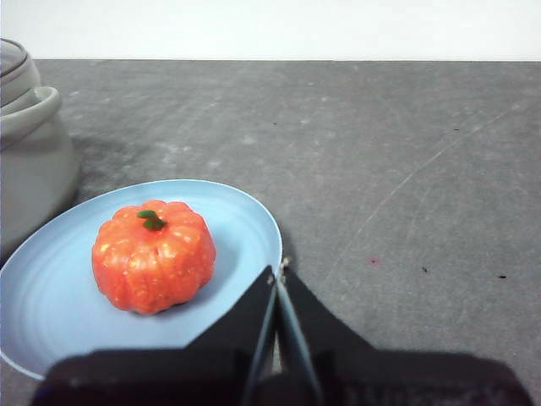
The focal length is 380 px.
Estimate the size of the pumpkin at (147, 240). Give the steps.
Physical size ~ 7.4 cm
Endpoints: (135, 205), (169, 306)
Apparent size = sqrt((169 - 135)**2 + (306 - 205)**2) = 107 px
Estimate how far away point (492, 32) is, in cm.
65.0
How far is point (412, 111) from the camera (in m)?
0.515
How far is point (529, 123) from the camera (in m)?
0.466
